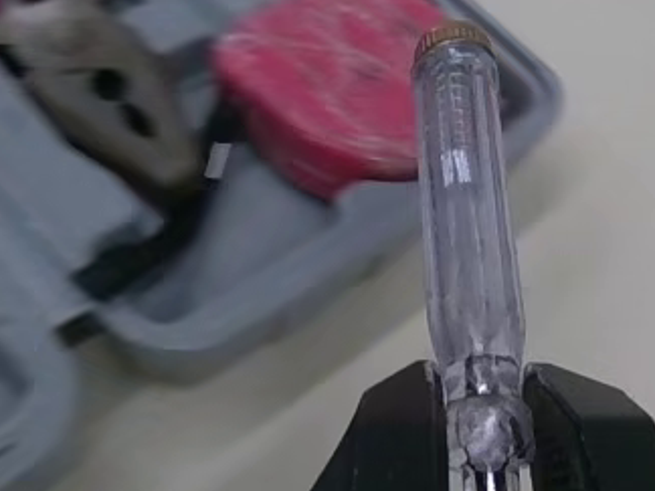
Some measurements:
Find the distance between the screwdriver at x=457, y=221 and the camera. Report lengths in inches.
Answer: 4.3 inches
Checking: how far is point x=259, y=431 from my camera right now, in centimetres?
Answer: 14.6 centimetres
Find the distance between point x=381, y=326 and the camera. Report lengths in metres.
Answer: 0.165 metres
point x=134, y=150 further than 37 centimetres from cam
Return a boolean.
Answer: false
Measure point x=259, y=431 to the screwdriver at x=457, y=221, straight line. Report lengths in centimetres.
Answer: 6.2 centimetres
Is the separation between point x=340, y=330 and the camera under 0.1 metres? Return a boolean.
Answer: false
